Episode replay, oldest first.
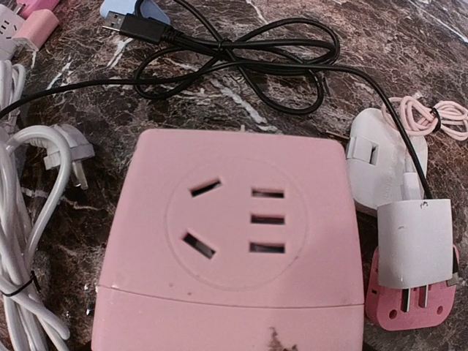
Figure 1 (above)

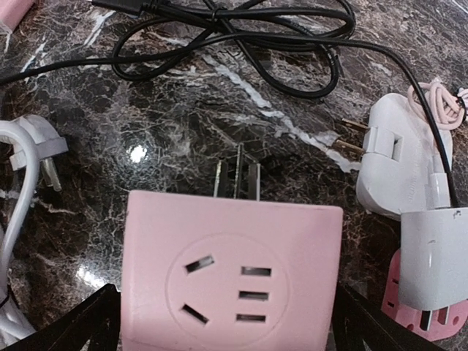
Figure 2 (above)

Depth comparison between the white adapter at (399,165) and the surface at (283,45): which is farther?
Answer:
surface at (283,45)
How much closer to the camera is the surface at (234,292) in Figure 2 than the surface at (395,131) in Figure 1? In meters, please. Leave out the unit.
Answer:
0.074
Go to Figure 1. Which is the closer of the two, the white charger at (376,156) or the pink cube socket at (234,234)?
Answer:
pink cube socket
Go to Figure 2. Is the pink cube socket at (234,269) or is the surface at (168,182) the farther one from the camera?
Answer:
surface at (168,182)
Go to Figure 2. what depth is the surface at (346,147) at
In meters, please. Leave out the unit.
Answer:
0.121
